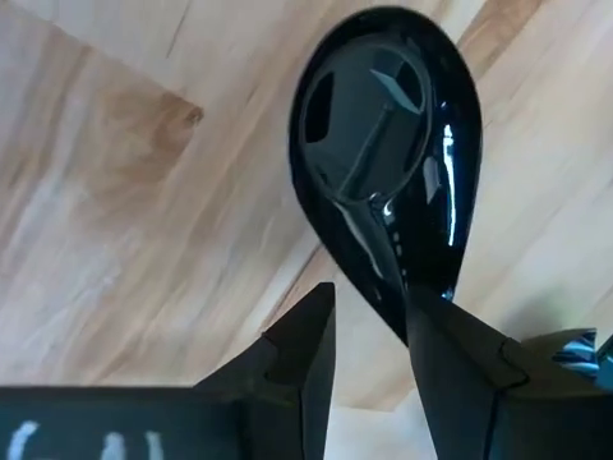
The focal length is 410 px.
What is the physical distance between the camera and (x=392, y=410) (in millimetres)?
180

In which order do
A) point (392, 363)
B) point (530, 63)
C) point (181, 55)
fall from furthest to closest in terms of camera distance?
point (392, 363) > point (530, 63) > point (181, 55)

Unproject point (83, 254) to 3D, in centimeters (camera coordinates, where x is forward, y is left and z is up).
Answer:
(9.6, 4.9, -0.6)

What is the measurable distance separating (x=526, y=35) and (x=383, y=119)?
0.053 meters

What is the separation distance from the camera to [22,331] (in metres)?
0.100

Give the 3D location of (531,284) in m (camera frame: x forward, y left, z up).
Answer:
(0.171, -0.098, -0.024)

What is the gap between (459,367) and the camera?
0.228ft

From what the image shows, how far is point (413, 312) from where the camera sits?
0.093m

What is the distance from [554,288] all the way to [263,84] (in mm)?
164

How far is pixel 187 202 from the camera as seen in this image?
0.322 feet

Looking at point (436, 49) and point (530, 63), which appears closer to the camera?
point (436, 49)

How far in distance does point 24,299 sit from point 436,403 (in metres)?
0.092

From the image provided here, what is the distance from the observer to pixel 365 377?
160 mm

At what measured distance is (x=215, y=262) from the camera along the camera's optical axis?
10.9 centimetres

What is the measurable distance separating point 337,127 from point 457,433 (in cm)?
6.8

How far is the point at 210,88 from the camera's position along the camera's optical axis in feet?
0.288
